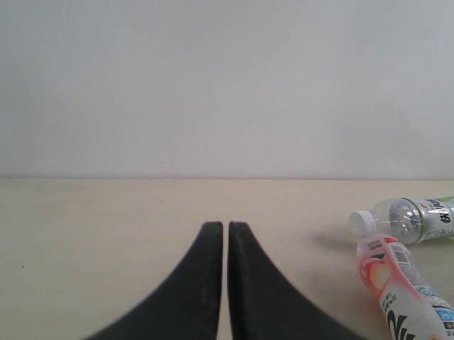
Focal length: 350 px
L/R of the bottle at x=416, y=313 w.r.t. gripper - right
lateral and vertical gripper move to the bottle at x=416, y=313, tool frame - 153 millimeters to the right / 149 millimeters down
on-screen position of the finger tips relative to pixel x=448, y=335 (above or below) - above
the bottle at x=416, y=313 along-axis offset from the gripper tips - 121 millimeters
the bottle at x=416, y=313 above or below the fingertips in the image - below
